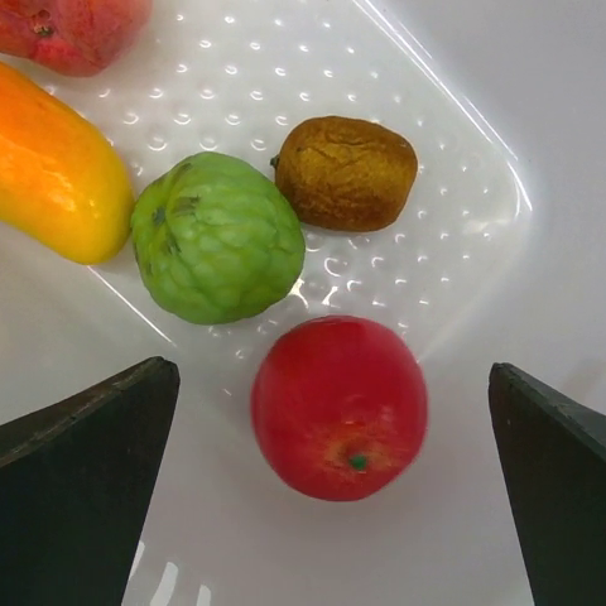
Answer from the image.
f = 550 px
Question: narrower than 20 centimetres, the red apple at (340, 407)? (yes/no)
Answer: Yes

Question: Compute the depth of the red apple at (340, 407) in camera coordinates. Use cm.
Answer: 19.9

